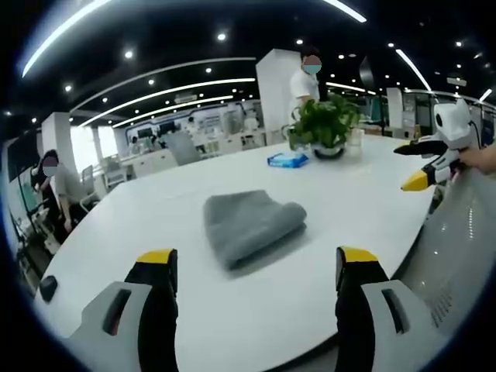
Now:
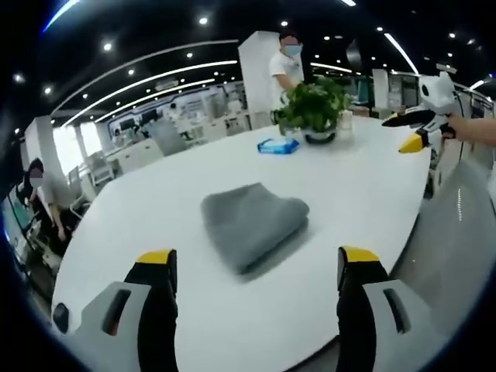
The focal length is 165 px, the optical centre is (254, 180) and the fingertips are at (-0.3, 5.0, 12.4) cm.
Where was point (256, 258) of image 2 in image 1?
[248, 254]
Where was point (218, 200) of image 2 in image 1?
[219, 202]
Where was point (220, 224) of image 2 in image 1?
[218, 223]
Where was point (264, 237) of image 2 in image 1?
[258, 235]
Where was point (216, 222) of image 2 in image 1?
[214, 221]
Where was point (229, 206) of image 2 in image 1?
[228, 208]
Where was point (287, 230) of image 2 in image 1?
[283, 230]
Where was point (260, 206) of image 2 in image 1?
[258, 209]
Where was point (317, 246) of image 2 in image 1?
[314, 249]
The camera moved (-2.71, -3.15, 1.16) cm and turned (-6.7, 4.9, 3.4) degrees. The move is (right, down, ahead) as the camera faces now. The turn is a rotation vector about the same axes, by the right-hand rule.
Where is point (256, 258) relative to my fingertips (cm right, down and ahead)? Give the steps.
Same point in image 1: (248, 254)
Lens distortion: small
Without the rotation = (248, 254) rotated by (6.7, -4.9, -3.4) degrees = (238, 233)
Shift in y = 233 - 258 = -25 px
Pixels from centre = 233 - 180 = 53 px
Depth = (focal length × move down - pixels from centre × move ahead) / shift = (165 × (-3.15) - 53 × 1.16) / (-25) = (-519.75 - 61.48) / (-25) = -581.23 / (-25) = 23.2 cm
Right of the camera ≈ 0.3 cm
Down from the camera ≈ 11.8 cm
From the fingertips = (right, down, depth) - fingertips = (0.3, 11.8, 23.2) - (-0.3, 5.0, 12.4) = (0.6, 6.8, 10.8) cm
Between the fingers? no
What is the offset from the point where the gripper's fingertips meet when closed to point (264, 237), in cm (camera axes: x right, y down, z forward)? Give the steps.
Same point in image 1: (258, 235)
Lens distortion: small
Without the rotation = (258, 235) rotated by (6.7, -4.9, -3.4) degrees = (247, 214)
Shift in y = 214 - 237 = -23 px
Pixels from centre = 214 - 180 = 34 px
Depth = (focal length × move down - pixels from centre × move ahead) / shift = (165 × (-3.15) - 34 × 1.16) / (-23) = (-519.75 - 39.44) / (-23) = -559.19 / (-23) = 24.3 cm
Right of the camera ≈ 1.6 cm
Down from the camera ≈ 8.7 cm
From the fingertips = (right, down, depth) - fingertips = (1.6, 8.7, 24.3) - (-0.3, 5.0, 12.4) = (1.9, 3.7, 11.9) cm
Between the fingers? no
